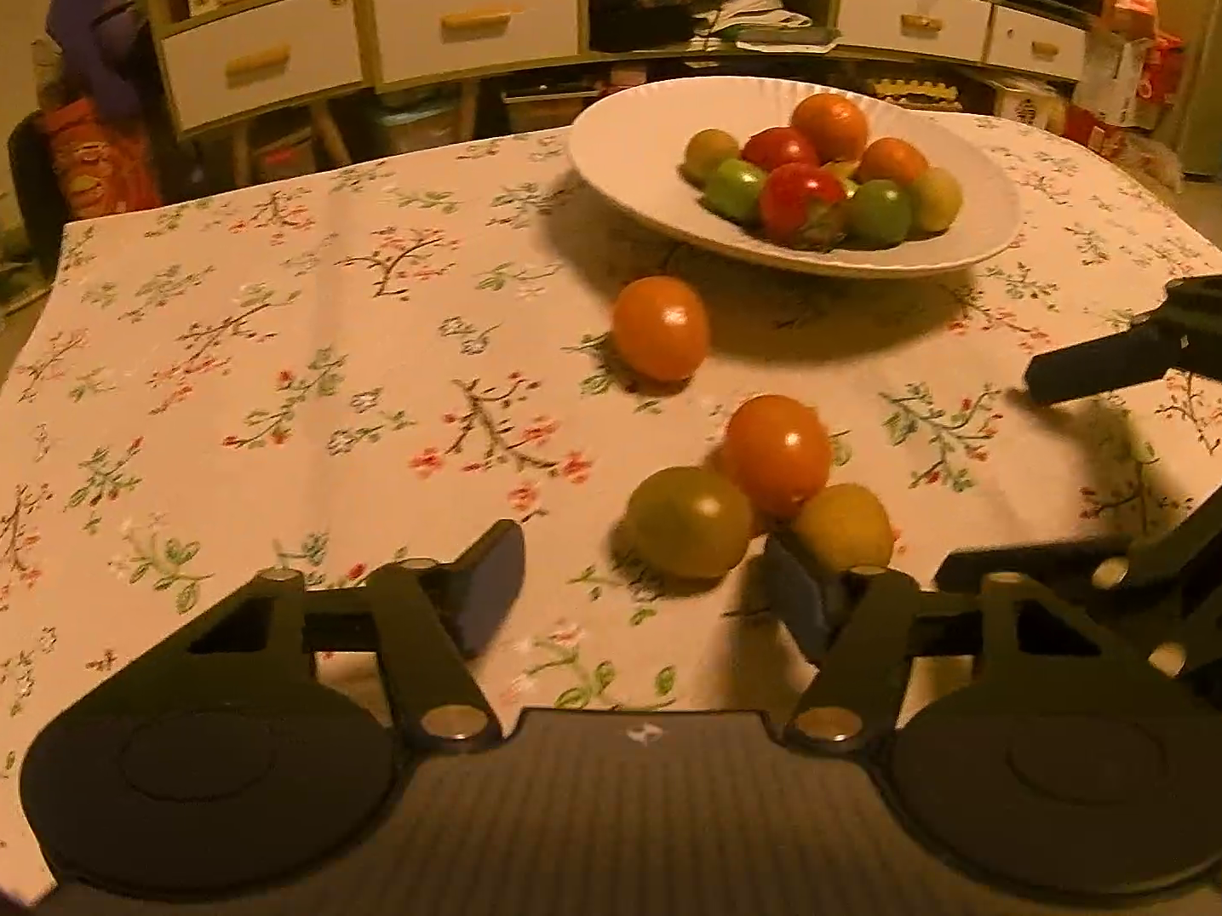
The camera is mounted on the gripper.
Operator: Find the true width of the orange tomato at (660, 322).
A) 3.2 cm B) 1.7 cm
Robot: A) 3.2 cm
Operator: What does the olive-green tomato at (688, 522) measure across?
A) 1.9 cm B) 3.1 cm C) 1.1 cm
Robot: B) 3.1 cm
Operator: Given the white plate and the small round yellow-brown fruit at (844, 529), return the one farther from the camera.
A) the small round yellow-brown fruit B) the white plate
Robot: B) the white plate
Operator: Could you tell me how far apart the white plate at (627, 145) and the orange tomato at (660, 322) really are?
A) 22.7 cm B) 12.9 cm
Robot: B) 12.9 cm
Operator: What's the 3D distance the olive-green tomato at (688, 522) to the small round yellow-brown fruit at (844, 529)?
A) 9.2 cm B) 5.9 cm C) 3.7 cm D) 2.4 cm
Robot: C) 3.7 cm
